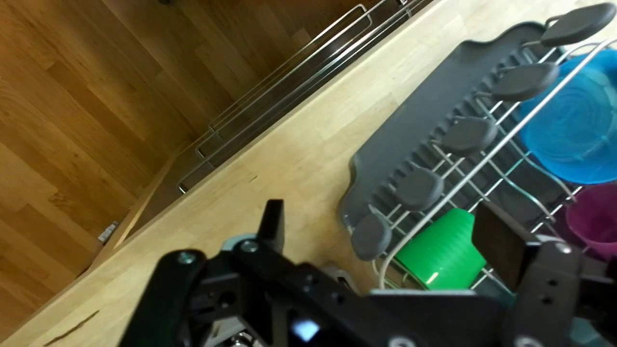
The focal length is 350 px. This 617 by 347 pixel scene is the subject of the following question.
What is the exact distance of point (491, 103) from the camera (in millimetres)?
381

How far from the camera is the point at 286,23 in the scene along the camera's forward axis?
1192 millimetres

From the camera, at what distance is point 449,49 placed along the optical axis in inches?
15.13

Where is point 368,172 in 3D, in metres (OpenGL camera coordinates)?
(0.065, 0.003, -0.397)

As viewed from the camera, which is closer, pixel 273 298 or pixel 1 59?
pixel 273 298

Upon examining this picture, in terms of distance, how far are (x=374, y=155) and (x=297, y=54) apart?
0.90 meters

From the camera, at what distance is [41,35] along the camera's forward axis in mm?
1112

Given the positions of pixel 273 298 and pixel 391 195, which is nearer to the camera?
pixel 273 298

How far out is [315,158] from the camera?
404 mm

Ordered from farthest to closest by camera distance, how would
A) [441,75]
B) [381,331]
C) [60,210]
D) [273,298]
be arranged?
1. [60,210]
2. [441,75]
3. [273,298]
4. [381,331]

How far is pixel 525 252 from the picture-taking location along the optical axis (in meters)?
0.12

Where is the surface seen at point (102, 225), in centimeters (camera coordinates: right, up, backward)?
(-79.1, -19.2, -134.5)

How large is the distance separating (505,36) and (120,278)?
1.657 ft

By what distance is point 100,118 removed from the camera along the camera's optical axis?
1.22m

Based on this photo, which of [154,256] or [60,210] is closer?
[154,256]

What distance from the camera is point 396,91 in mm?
392

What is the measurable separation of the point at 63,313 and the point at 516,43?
0.59 meters

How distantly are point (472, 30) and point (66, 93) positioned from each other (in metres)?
1.28

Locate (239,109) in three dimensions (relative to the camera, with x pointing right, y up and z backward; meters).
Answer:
(-0.243, 0.226, -1.215)

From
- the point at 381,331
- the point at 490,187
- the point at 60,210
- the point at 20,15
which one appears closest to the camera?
the point at 381,331

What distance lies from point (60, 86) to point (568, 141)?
1.38 meters

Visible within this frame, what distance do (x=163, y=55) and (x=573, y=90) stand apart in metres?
1.16

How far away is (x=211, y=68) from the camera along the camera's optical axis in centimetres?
121.0
